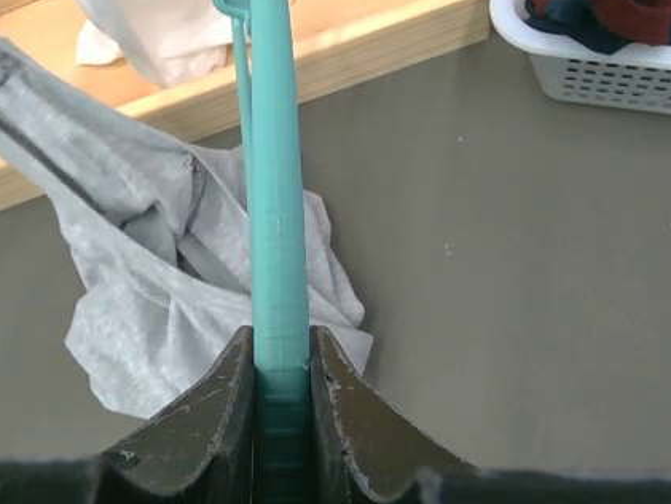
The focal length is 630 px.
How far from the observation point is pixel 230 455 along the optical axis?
7.5cm

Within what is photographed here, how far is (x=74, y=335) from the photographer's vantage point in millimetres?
415

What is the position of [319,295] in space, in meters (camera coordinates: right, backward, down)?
(-0.010, -0.395, 0.028)

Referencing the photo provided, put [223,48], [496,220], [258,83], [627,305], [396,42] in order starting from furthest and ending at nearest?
[223,48] → [396,42] → [496,220] → [627,305] → [258,83]

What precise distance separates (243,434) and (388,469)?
0.026m

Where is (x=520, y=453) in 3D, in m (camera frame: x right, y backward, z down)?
(0.109, -0.374, 0.119)

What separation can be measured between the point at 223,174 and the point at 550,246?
0.766 feet

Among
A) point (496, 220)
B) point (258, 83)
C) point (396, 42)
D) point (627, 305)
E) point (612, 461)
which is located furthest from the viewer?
point (396, 42)

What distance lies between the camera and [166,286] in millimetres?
391

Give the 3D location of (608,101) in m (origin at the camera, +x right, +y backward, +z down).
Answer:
(0.182, -0.426, -0.101)

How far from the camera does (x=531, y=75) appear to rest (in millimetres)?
464

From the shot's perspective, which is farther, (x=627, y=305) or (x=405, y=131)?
(x=405, y=131)

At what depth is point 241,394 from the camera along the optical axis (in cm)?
9.9

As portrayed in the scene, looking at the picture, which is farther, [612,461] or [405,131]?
[405,131]

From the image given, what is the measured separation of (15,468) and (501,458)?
378 mm

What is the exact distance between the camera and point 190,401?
0.096m

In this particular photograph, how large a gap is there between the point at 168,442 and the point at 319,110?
432 mm

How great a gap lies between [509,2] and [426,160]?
124 millimetres

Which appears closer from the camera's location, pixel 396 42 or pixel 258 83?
pixel 258 83

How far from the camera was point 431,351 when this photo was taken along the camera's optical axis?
406 mm

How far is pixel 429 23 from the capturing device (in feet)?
1.485

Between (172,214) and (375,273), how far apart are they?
0.142m

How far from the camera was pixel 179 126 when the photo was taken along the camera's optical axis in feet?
1.578
